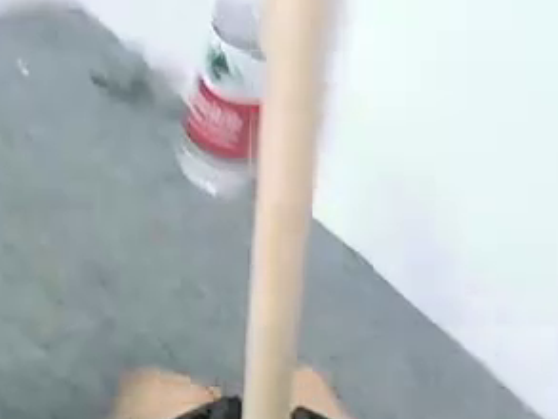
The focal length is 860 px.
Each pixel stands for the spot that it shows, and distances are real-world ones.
est. distance point (446, 267) to point (379, 103): 13 cm.
viewer distance to point (459, 117): 60 cm.
point (446, 267) distance from viewpoint: 63 cm.
depth to point (48, 237): 58 cm.
range to point (511, 284): 59 cm.
